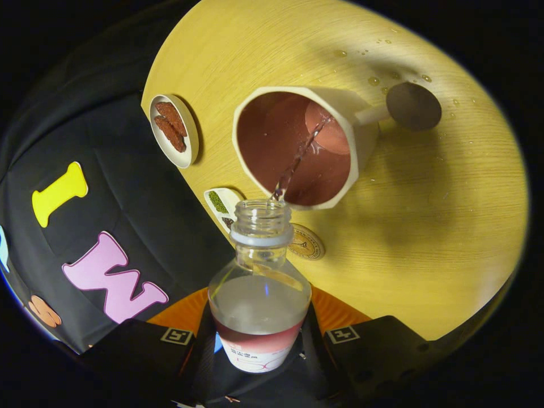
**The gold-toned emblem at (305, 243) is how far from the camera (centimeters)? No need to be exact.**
33 cm.

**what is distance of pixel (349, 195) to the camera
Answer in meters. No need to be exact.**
0.21 m.

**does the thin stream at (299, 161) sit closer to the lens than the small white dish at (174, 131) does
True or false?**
True.

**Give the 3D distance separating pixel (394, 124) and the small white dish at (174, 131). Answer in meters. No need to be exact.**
0.40 m.

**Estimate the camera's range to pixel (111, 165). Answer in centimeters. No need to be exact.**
47 cm.

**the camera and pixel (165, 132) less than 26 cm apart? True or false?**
False.

